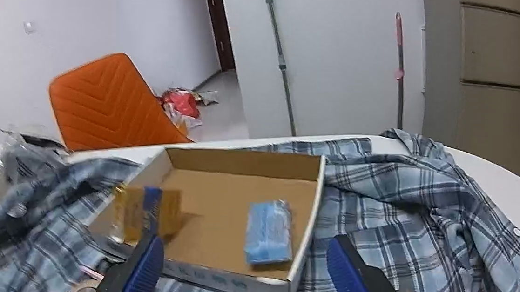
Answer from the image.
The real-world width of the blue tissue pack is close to 4.4 centimeters.
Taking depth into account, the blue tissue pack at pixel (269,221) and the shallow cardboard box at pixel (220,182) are 12.8 centimeters apart.
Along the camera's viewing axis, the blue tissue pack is 28.1 centimeters out.
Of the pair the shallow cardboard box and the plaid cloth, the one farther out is the shallow cardboard box.
